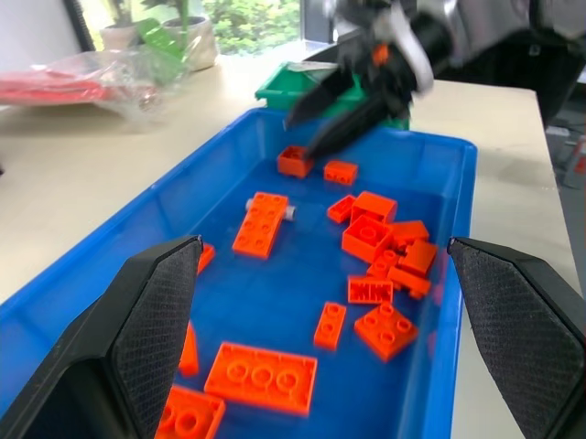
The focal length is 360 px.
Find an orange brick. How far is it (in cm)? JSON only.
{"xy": [265, 379], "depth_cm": 20.2}
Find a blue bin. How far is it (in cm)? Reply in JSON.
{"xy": [263, 304], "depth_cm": 25.3}
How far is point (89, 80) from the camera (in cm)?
44.6
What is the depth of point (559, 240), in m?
0.309
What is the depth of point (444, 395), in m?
0.148
